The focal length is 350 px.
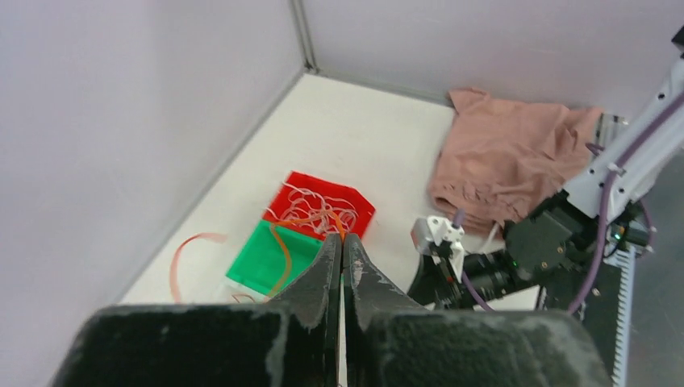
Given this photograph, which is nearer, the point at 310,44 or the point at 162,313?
the point at 162,313

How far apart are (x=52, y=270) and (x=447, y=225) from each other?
629mm

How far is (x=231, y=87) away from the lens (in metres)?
0.80

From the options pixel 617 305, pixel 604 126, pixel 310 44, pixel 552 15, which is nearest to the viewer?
pixel 617 305

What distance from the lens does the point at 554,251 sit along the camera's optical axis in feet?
1.16

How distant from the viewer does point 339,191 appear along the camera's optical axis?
26.64 inches

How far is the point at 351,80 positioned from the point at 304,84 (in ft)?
0.44

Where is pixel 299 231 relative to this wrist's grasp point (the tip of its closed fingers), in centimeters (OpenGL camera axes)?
(-8.4, -4.8, -47.8)

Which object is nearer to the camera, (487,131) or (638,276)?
(638,276)

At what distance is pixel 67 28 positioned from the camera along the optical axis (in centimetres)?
48.6

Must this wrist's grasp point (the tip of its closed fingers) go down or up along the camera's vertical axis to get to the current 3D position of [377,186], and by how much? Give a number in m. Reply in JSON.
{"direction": "up", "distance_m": 0.036}

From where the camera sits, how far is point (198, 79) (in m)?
0.71

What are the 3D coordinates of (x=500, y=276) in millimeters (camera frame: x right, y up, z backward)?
(173, -93, -393)

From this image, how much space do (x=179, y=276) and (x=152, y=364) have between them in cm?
75.0

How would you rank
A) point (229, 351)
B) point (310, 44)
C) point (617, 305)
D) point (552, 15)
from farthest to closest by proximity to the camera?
point (310, 44)
point (552, 15)
point (617, 305)
point (229, 351)

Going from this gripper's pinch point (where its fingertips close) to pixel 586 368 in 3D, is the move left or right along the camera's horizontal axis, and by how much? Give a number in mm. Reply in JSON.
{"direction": "right", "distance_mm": 23}

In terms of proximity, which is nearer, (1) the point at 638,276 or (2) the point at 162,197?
(1) the point at 638,276

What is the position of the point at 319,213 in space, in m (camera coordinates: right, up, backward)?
(-0.057, -0.037, -0.699)

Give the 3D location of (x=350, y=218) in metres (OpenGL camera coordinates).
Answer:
(0.006, -0.048, -0.687)

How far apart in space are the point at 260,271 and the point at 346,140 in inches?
14.31

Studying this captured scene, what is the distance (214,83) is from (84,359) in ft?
2.66

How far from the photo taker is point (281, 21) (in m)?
0.89

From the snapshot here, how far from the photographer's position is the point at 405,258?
2.149 feet

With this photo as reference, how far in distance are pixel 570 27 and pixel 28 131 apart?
3.061ft

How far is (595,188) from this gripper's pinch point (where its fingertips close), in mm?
354

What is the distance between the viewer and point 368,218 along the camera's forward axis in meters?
0.68

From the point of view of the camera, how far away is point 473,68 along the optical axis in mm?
833
